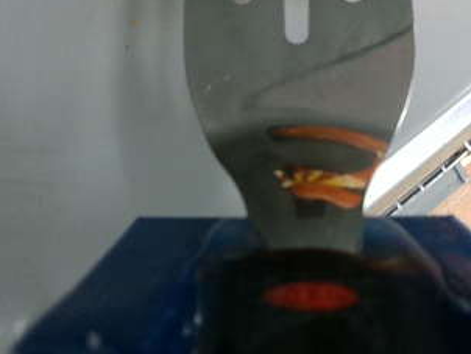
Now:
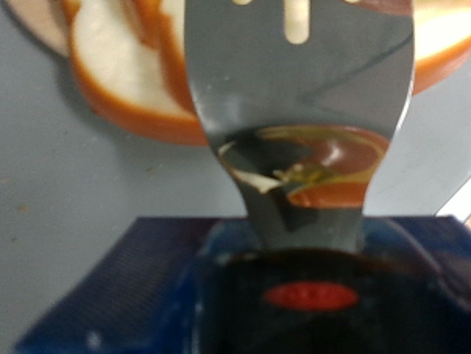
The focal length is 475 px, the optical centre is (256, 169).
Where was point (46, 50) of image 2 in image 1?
out of view
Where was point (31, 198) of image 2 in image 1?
[139, 17]
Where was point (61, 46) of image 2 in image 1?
out of view
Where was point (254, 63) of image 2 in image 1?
moved
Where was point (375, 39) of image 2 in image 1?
moved
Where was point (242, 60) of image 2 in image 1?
moved
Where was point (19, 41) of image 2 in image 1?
out of view
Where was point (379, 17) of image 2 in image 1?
moved
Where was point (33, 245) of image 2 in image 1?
[139, 56]
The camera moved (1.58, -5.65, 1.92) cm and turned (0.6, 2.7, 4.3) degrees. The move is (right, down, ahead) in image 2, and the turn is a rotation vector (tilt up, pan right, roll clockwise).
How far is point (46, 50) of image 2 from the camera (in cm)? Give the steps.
Match in image 1: out of view, so can't triangulate
Depth: about 15.5 cm
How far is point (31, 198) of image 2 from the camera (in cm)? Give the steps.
Match in image 1: (139, 17)
Lens distortion: small
With the camera's turn undone = (139, 17) rotated by (-0.6, -2.7, -4.3) degrees = (104, 31)
Shift in y = 31 - 198 = -167 px
Pixels from centre = 31 - 169 = -138 px
Depth = (focal length * move down - pixels from centre * move ahead) / shift = (475 * (-5.65) - (-138) * 1.92) / (-167) = (-2683.75 - (-264.96)) / (-167) = -2418.79 / (-167) = 14.5 cm
